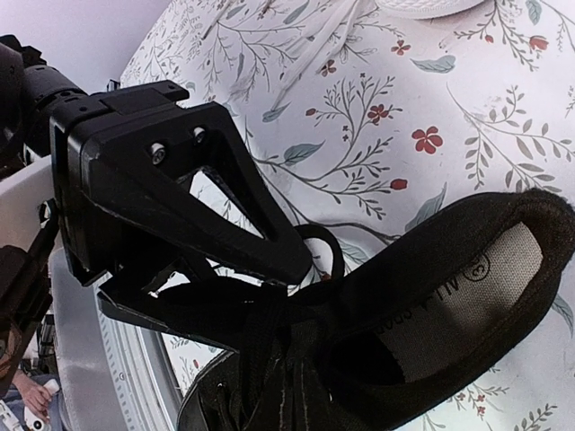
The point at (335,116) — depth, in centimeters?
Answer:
18.8 cm.
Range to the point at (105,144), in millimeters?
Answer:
76 mm, roughly.
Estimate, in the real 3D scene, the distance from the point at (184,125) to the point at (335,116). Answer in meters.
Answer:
Somewhere around 0.113 m.
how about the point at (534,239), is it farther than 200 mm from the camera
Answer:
no
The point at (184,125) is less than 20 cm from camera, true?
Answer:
yes
